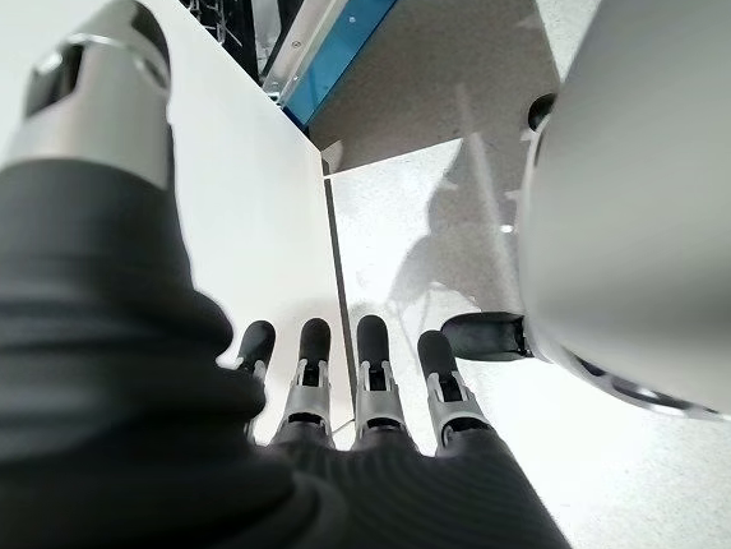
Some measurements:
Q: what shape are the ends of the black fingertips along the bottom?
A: They're rounded, like smooth domed caps.
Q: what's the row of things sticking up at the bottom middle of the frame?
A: Those are robotic fingers with black tips and silver joints.
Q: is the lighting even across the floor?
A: No, there are bright, nearly washed-out patches next to dark shadows.
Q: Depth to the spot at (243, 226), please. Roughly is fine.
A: 37cm
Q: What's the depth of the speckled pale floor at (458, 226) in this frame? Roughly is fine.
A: 60cm
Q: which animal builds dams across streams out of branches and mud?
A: a beaver
